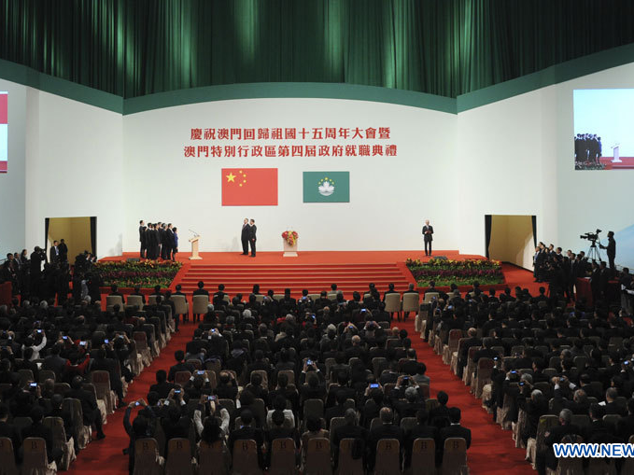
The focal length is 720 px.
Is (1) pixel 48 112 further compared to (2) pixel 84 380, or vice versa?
(1) pixel 48 112

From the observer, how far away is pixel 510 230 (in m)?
24.2

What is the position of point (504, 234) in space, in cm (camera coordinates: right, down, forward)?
(622, -9, 2438)

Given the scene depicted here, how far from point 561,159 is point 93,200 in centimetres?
1376

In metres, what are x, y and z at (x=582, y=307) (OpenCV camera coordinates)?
(4.80, 1.27, 13.38)

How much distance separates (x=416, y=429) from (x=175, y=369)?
3395 mm

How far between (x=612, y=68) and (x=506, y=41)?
23.3 feet

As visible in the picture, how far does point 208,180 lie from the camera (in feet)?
77.8

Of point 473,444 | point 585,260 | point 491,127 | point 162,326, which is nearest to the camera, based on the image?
point 473,444

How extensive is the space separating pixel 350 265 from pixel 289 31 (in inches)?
438

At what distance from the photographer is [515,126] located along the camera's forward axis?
71.2ft

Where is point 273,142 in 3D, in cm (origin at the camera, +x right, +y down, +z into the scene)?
(-145, -314, 2382)

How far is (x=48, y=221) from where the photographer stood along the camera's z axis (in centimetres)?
2034

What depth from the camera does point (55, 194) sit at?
20163 mm

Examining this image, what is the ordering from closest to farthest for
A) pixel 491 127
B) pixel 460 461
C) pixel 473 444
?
pixel 460 461 → pixel 473 444 → pixel 491 127

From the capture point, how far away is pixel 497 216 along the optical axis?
80.6 ft

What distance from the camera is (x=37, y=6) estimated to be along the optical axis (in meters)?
22.6

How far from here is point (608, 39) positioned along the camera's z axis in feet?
77.5

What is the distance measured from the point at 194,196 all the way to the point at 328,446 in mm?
17597

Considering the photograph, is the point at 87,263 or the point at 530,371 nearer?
the point at 530,371

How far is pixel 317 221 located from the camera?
78.7 ft

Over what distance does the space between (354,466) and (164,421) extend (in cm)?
192

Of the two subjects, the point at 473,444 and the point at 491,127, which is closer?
the point at 473,444
